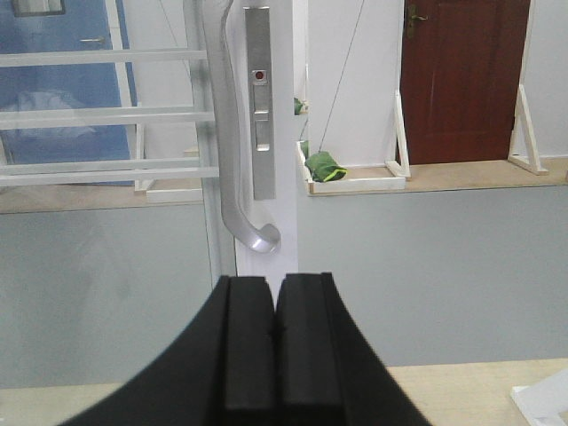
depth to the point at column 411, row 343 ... 1.432 m
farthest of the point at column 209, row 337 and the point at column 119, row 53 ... the point at column 119, row 53
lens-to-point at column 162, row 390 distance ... 0.070 m
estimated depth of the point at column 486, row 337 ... 1.447 m
